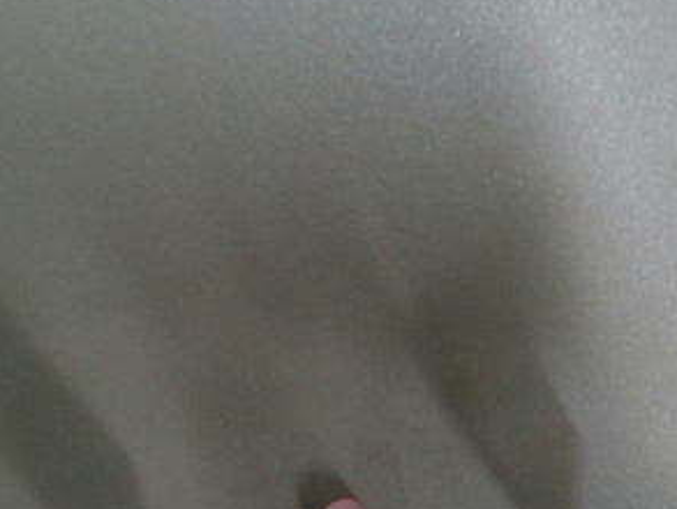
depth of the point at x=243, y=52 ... 15 centimeters
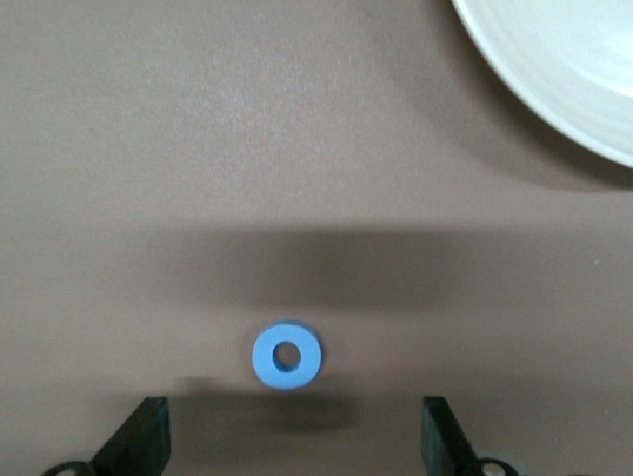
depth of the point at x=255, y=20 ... 16 centimeters
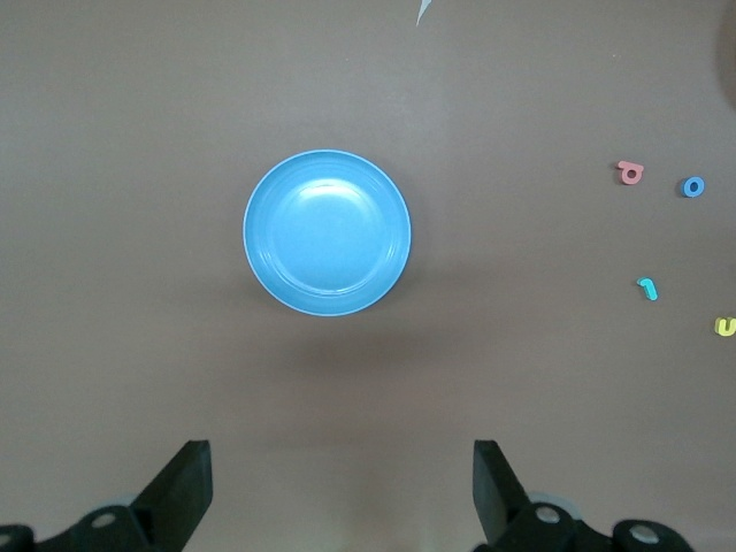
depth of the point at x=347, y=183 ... 53 centimeters
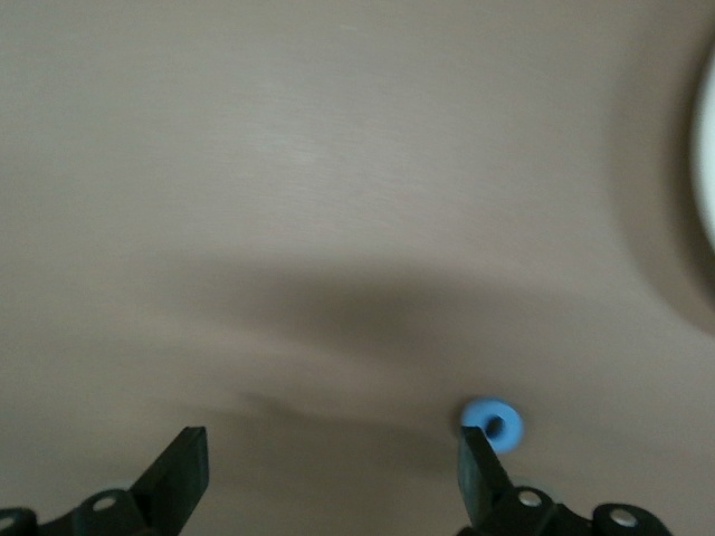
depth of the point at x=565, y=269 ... 20 centimeters
